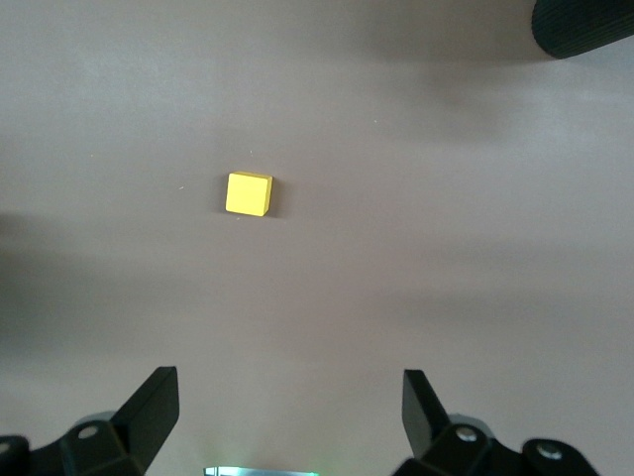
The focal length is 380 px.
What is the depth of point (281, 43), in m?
0.492
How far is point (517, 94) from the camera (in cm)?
50.3
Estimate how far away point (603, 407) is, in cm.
61.2
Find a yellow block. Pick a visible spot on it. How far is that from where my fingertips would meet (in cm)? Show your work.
Where the fingertips would meet: pixel (294, 379), depth ≈ 16.4 cm
Yellow block: pixel (250, 188), depth ≈ 49.1 cm
Forward = object depth - fingertip depth = 49.1 - 16.4 = 32.7 cm
Right of the fingertips ≈ -7.8 cm
Down from the fingertips ≈ -12.4 cm
Distance = √(forward² + right² + down²) = √(32.7² + (-7.8)² + (-12.4)²) = 35.8 cm
